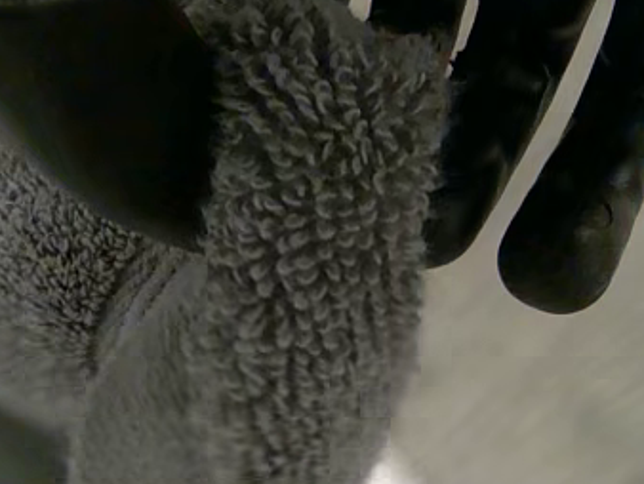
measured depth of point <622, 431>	23.1 inches
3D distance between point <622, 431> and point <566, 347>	3.1 inches
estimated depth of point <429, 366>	25.8 inches
